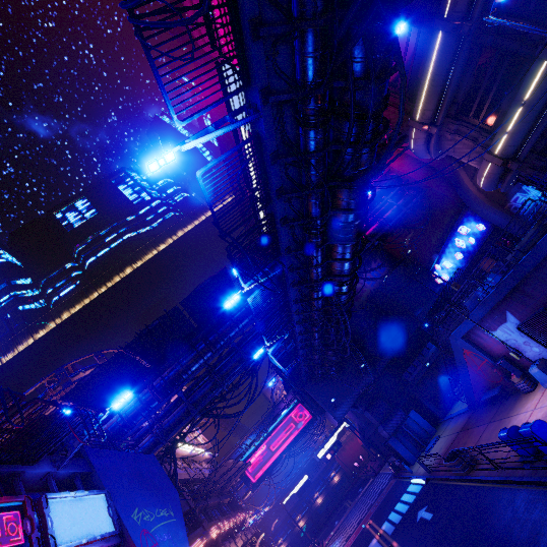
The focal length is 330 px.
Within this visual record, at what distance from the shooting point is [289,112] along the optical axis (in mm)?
9332

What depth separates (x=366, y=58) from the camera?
7759mm

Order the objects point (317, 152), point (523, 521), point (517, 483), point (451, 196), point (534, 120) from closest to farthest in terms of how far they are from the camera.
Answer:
1. point (317, 152)
2. point (523, 521)
3. point (517, 483)
4. point (534, 120)
5. point (451, 196)

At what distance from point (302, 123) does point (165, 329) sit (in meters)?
18.8

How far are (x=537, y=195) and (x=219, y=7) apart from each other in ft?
102

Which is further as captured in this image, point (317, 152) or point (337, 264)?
point (337, 264)

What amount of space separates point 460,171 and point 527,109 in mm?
15922

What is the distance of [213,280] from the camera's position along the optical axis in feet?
78.8

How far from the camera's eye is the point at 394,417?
32.3 m

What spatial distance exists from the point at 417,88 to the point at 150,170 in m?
17.3

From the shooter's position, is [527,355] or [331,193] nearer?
[331,193]

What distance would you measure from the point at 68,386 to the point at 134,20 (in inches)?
1151

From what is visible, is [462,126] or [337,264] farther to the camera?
[462,126]

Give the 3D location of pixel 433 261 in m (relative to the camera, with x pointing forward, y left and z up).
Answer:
(37.55, -19.06, 1.44)

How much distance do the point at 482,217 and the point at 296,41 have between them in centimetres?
2625

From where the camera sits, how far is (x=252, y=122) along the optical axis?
9.20 m

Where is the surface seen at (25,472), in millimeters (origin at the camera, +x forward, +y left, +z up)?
(11284, 7976, -6403)

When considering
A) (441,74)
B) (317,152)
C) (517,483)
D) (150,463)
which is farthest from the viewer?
(150,463)

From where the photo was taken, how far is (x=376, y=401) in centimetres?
3366

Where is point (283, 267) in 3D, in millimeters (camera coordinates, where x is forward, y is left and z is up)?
(15061, -478, 289)

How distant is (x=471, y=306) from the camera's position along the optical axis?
1860 centimetres

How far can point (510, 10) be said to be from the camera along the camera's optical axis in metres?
12.8

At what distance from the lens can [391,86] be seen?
63.3 ft
